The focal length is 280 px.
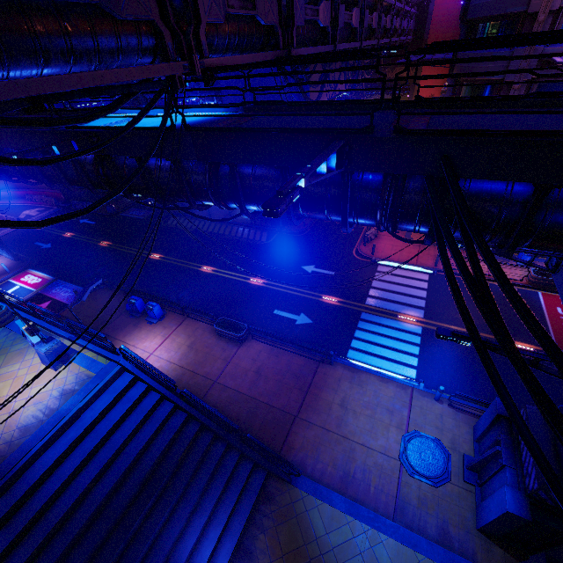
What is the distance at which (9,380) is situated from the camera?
1202 cm

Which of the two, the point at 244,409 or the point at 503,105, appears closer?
the point at 503,105

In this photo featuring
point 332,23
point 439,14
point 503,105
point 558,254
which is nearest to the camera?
point 503,105

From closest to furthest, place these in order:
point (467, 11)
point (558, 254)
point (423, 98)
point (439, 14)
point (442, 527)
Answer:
point (423, 98), point (558, 254), point (442, 527), point (467, 11), point (439, 14)

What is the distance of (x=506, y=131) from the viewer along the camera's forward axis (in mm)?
4734

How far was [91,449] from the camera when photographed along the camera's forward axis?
10273 millimetres

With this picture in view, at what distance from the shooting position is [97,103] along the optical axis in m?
16.6

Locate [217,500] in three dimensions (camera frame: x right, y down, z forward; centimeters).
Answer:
(-250, 861, 1104)

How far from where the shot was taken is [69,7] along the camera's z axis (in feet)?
14.2

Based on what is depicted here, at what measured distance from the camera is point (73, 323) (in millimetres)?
12109

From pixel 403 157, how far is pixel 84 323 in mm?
23257

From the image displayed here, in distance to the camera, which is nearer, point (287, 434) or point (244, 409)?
point (287, 434)

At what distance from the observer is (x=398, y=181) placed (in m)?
6.21

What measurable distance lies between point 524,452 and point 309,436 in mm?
8043

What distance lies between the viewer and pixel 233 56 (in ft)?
23.2

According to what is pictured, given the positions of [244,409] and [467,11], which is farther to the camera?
[467,11]

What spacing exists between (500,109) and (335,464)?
13.8 m

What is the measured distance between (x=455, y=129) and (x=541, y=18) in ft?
60.9

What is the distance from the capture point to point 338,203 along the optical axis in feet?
22.7

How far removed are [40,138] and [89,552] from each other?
45.5 feet

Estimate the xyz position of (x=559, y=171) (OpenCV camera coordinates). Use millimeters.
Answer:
(4520, -1778, 4570)

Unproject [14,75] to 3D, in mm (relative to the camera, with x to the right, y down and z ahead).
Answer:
(-3953, -3054, 4168)

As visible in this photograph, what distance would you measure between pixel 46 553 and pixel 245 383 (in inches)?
362
